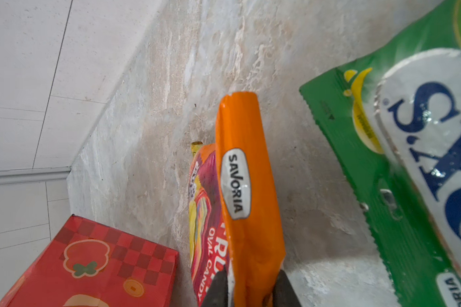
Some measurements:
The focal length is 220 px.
<question>Starting at the green packet near x=449, y=118 and applying the offset to the glossy orange packet near x=248, y=193 twice, on which side of the glossy orange packet near x=248, y=193 do you land, left or right? Answer in JSON.</question>
<answer>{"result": "left"}</answer>
<question>Turn the picture a full 360 degrees. Is the green packet near x=449, y=118 now to the left or right of the glossy orange packet near x=248, y=193? Answer in JSON.</question>
<answer>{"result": "right"}</answer>
<question>If a horizontal line sweeps down the photo from its top edge, which would it touch first, the green packet near x=449, y=118 or the glossy orange packet near x=248, y=193? Answer in JSON.</question>
<answer>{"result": "the green packet"}</answer>
